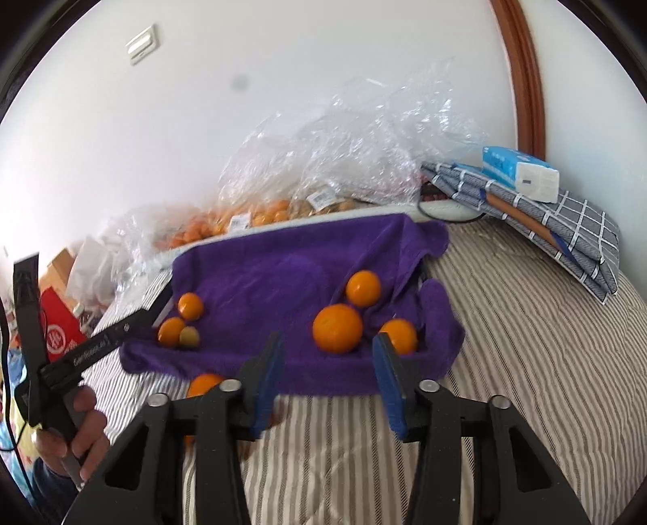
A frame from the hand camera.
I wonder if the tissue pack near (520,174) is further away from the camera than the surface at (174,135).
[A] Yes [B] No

B

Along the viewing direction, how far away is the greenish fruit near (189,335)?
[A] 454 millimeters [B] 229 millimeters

B

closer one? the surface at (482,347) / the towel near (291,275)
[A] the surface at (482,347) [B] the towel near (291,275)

A

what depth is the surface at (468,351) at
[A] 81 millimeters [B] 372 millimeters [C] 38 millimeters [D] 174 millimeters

D

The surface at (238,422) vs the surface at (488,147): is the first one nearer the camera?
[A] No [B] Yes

B

